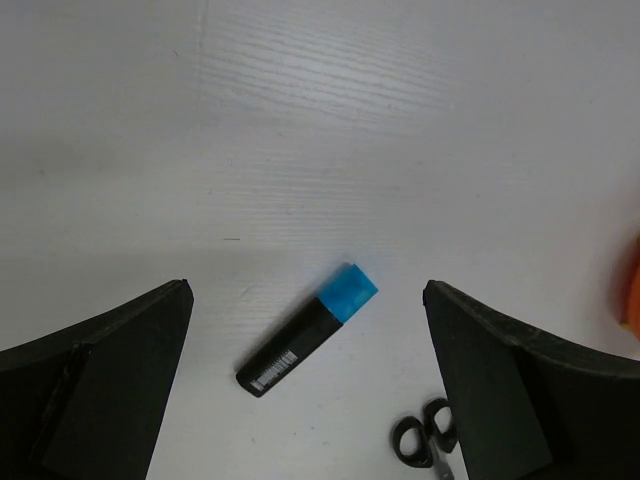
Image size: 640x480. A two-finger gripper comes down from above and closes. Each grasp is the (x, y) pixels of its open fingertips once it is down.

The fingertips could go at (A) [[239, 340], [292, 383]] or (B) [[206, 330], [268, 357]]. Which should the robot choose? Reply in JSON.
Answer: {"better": "A", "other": "finger_hits_object"}

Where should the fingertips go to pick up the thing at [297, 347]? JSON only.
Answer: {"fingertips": [[280, 306], [325, 348]]}

